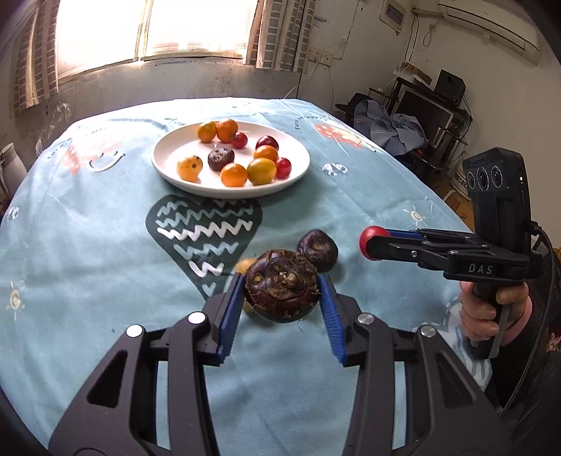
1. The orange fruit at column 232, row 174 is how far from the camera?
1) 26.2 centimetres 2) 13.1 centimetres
1
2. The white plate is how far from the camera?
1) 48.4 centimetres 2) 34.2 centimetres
2
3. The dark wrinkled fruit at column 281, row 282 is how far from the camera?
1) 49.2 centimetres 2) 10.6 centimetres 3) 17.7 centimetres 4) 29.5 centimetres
2
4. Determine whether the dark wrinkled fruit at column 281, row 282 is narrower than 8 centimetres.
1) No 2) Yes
2
